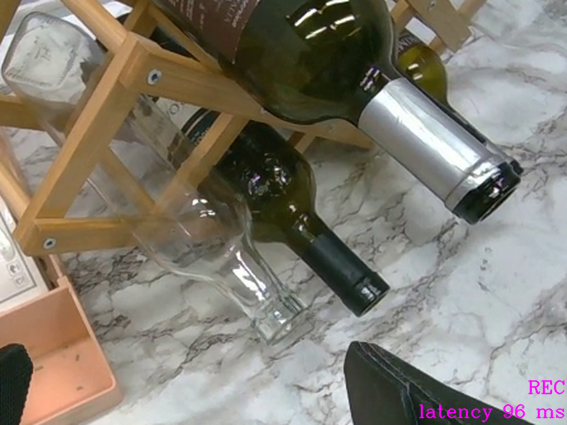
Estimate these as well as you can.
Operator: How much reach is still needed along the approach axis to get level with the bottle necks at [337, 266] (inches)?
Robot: 6.4
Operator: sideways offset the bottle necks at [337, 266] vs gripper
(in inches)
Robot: right 3.6
